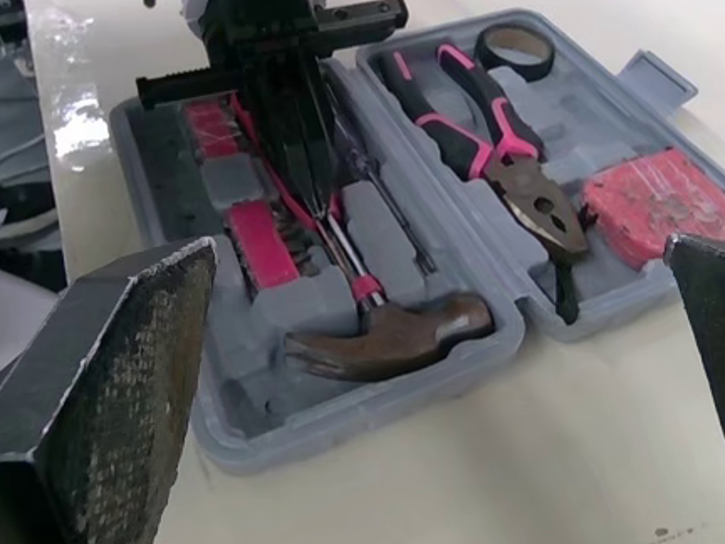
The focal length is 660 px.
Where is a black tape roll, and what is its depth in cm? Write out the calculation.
Location: (511, 46)
Edge pixels: (477, 39), (553, 62)
Size in pixels = √((553 - 477)² + (62 - 39)²) = 79 px
Real size ≈ 4.4 cm
Distance = focal length × real size / size in pixels = 660 × 4.4 / 79 = 36.8 cm
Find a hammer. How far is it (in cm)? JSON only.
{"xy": [400, 343], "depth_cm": 24.1}
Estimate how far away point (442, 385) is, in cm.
23.2
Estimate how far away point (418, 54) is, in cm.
36.5
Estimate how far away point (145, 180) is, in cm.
29.9
